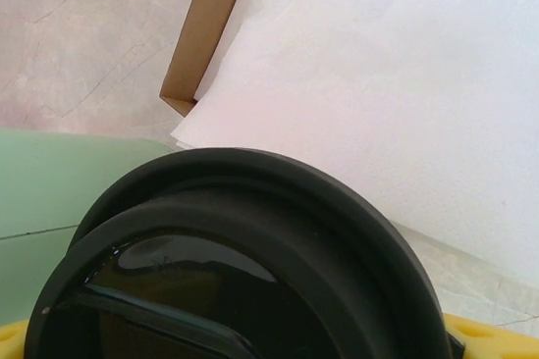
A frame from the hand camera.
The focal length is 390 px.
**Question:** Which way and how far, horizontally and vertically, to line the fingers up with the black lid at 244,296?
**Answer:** right 0.001 m and up 0.026 m

